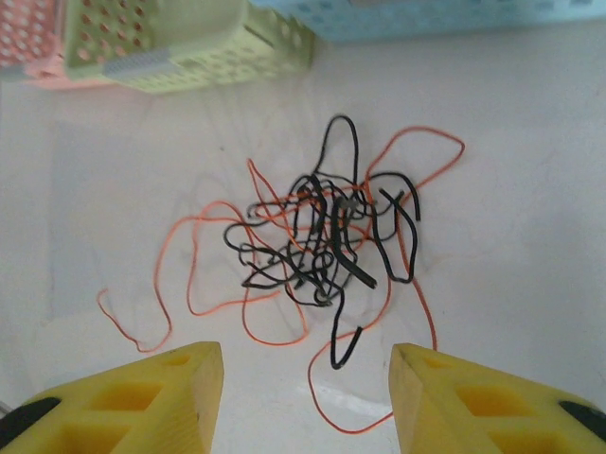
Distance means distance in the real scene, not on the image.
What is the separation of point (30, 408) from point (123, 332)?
0.38 metres

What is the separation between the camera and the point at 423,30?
0.715 ft

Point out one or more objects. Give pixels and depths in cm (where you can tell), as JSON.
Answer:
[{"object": "orange-red cable", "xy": [190, 275]}, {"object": "table", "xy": [530, 189], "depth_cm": 19.8}]

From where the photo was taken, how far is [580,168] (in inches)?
7.34

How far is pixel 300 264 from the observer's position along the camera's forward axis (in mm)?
275

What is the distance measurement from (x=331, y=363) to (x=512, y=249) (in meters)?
0.14

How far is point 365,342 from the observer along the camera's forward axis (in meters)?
0.25

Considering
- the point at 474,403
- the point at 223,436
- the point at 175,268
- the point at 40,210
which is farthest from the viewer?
the point at 40,210

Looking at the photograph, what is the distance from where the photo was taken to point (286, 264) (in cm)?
28.5

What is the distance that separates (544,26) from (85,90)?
0.48m

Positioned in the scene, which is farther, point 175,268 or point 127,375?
point 175,268

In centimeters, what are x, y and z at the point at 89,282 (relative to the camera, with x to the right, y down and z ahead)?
(-25.3, 6.6, 44.1)

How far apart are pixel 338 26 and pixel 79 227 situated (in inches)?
15.58

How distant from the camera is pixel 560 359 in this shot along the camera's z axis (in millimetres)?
189

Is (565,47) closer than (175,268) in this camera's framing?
Yes

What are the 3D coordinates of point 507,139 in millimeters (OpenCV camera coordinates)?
(115, -49, 205)

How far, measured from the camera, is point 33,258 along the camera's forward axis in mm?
526

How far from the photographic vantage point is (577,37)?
0.618 feet
